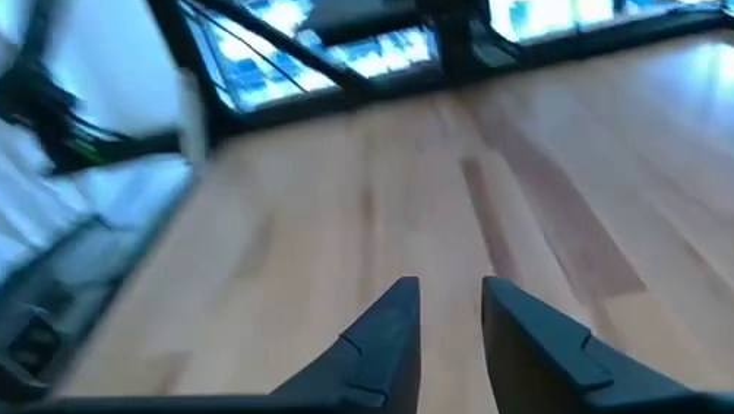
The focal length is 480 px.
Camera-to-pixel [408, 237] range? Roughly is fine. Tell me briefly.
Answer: The estimated depth of pixel [408, 237] from the camera is 0.39 m.
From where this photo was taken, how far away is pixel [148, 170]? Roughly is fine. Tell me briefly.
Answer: Looking through the camera, pixel [148, 170] is about 0.70 m away.
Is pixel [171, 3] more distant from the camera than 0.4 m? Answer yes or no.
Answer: Yes.
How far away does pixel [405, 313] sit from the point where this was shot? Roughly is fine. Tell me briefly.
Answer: Seen from the camera, pixel [405, 313] lies at a depth of 0.08 m.
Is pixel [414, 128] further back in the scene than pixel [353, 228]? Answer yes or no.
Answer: Yes.
